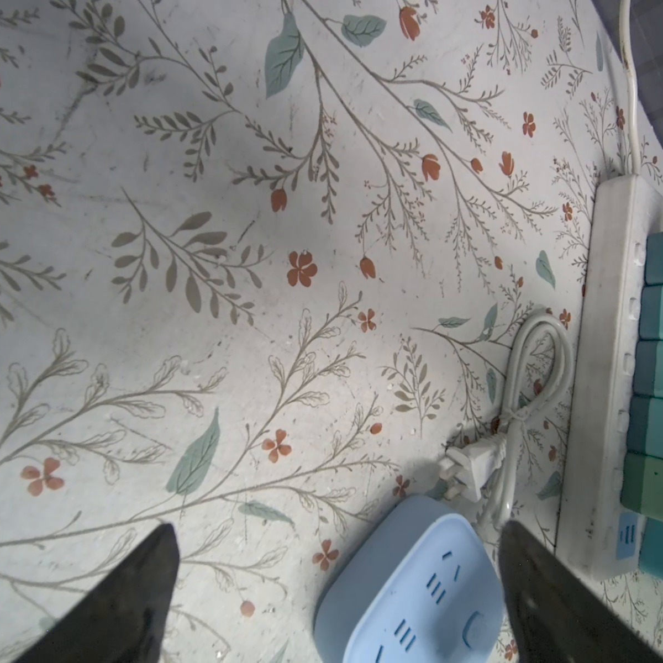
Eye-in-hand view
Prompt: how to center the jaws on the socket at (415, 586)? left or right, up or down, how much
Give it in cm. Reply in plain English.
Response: 4.0 centimetres right and 10.0 centimetres down, roughly.

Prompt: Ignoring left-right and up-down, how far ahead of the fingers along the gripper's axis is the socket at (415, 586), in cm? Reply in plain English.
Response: It's 5.0 centimetres.

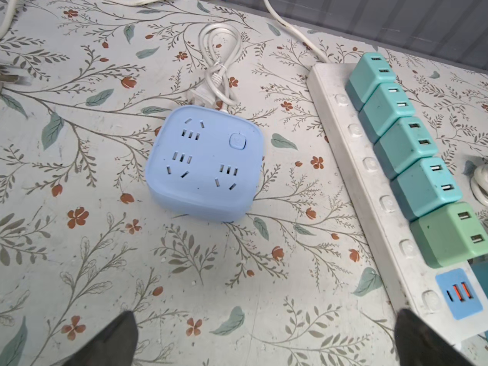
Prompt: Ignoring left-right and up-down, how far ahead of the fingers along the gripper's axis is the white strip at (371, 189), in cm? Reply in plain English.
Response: It's 16.3 centimetres.

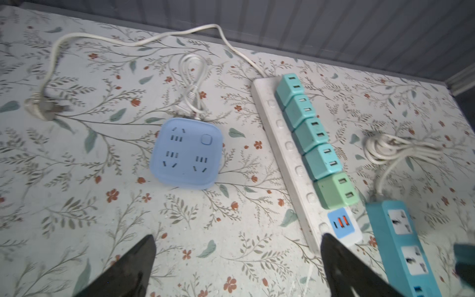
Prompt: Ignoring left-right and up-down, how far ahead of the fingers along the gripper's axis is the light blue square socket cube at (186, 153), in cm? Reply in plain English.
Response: It's 15.7 centimetres.

